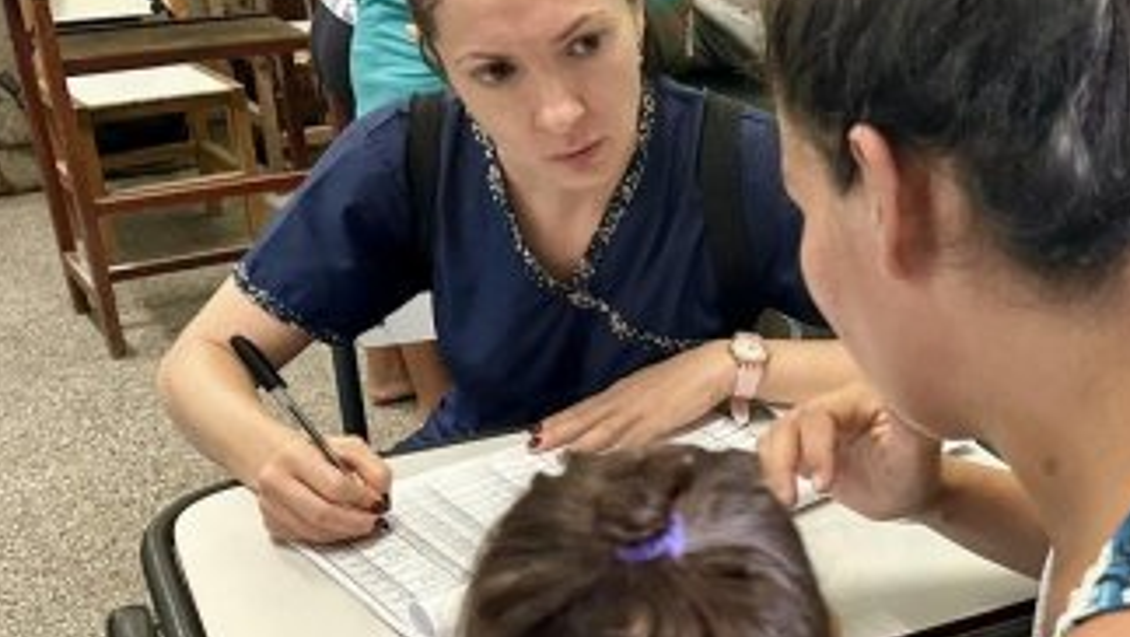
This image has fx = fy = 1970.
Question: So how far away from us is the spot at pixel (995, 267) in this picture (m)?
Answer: 0.992 m

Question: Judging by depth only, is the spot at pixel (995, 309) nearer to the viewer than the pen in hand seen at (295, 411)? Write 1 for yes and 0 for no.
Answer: 1

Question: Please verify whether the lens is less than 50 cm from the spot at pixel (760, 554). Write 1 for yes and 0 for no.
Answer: 0

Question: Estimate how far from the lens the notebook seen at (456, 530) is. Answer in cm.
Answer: 145.7 cm

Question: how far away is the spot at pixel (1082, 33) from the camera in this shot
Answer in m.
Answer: 0.947 m

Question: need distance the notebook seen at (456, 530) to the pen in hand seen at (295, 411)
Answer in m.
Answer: 0.196 m

